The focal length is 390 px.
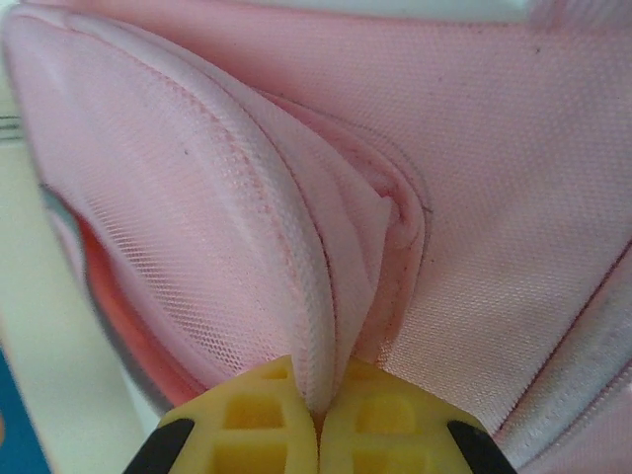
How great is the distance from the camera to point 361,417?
2.74 inches

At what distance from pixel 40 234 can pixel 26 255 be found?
4.1cm

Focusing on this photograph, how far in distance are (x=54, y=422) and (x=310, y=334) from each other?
755 mm

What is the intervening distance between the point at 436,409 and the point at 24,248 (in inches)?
30.05

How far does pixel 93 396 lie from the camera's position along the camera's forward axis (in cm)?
66.9

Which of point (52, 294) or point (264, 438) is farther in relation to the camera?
point (52, 294)

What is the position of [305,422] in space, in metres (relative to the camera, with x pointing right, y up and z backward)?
(-0.001, -0.030, -0.063)

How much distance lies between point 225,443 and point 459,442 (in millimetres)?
35

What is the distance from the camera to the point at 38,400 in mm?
619

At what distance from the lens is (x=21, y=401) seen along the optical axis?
23.84 inches

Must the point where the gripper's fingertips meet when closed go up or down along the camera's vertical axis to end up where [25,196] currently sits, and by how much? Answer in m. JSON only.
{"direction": "up", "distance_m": 0.103}

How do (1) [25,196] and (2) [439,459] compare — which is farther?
(1) [25,196]

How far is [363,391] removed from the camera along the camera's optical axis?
0.239 feet

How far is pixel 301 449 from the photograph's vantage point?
5.6cm

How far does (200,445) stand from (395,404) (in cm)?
3.4

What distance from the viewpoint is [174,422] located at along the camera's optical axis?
0.06 m

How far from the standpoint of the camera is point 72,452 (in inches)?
25.09

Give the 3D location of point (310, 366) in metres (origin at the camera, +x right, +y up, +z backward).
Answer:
(-0.001, -0.024, -0.073)

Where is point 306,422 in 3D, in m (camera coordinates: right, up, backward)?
(-0.001, -0.030, -0.063)

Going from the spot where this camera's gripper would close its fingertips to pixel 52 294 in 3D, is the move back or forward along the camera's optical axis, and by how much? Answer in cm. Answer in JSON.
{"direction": "forward", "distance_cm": 56.0}

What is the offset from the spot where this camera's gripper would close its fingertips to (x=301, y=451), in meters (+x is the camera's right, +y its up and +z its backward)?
(-0.003, 0.003, 0.039)

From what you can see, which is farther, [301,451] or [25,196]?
[25,196]

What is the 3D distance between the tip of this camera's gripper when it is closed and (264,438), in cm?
3.6

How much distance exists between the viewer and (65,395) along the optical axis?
0.64m

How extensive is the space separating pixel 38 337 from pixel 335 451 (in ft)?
2.45
